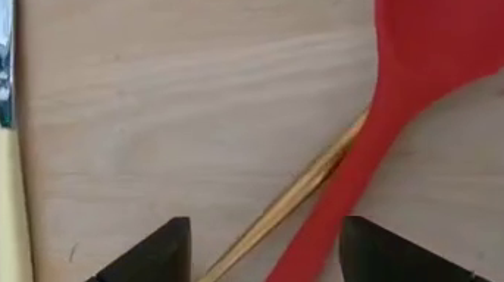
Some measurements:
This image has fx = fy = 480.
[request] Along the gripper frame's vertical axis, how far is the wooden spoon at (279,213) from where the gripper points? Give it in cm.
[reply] down by 2.5 centimetres
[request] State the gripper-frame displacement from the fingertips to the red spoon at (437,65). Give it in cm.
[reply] right by 5.0 centimetres / up by 3.3 centimetres / forward by 3.6 centimetres
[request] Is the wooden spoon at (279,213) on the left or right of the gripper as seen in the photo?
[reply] right
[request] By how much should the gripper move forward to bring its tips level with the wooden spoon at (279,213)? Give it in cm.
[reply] 5.9 centimetres
